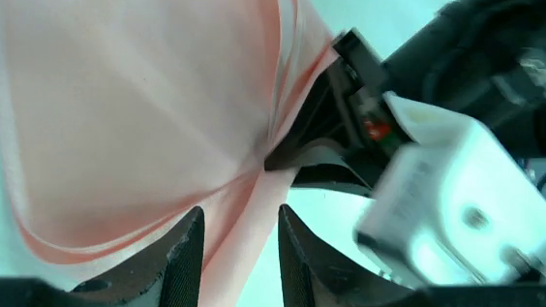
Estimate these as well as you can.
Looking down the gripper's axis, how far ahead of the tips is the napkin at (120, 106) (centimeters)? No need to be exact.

I'd say 9 centimeters.

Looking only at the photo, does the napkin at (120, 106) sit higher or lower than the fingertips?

The napkin at (120, 106) is higher in the photo.

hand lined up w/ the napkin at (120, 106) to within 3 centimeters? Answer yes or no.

no

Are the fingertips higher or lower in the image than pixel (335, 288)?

The fingertips are higher in the image.

